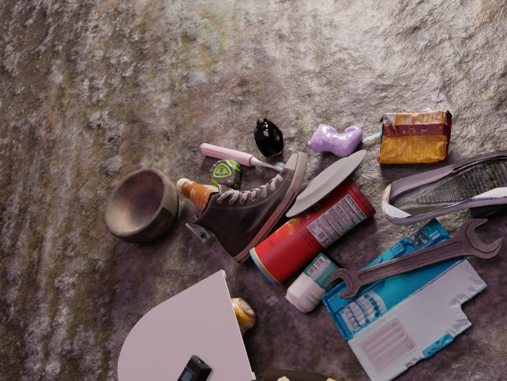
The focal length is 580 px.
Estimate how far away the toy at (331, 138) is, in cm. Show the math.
Edge pixels: (310, 139), (361, 141)
Real size across the view: about 9.6 cm
Size in pixels = sqrt((361 - 310)^2 + (141 - 139)^2) = 51 px
Depth = focal length * real size / size in pixels = 580 * 9.6 / 51 = 109.2 cm
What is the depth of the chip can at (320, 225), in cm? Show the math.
Edge pixels: (259, 269), (362, 192)
Real size across the view: about 22.2 cm
Size in pixels = sqrt((362 - 259)^2 + (269 - 192)^2) = 129 px
Depth = focal length * real size / size in pixels = 580 * 22.2 / 129 = 99.8 cm
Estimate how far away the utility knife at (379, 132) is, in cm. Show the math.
Edge pixels: (362, 141), (430, 108)
Real size across the view: about 14.0 cm
Size in pixels = sqrt((430 - 362)^2 + (141 - 108)^2) = 76 px
Depth = focal length * real size / size in pixels = 580 * 14.0 / 76 = 106.8 cm
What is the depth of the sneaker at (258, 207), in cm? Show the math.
Edge pixels: (304, 152), (221, 245)
Real size across the view: about 22.7 cm
Size in pixels = sqrt((304 - 221)^2 + (245 - 152)^2) = 125 px
Depth = focal length * real size / size in pixels = 580 * 22.7 / 125 = 105.3 cm
